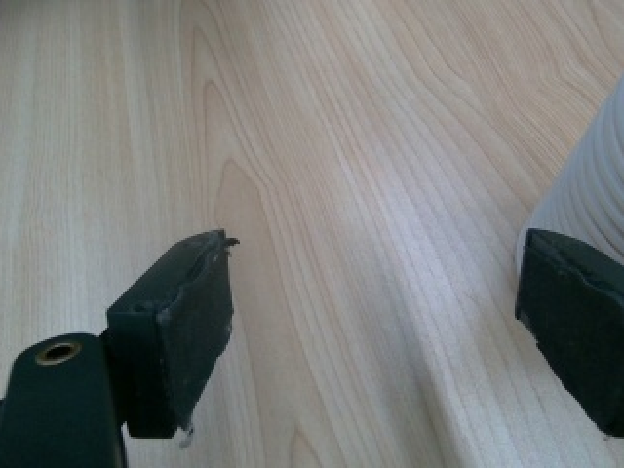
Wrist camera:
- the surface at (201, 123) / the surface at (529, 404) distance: 7.7in
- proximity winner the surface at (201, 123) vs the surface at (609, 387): the surface at (609, 387)
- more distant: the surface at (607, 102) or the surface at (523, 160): the surface at (523, 160)
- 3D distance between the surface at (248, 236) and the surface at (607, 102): 5.5in
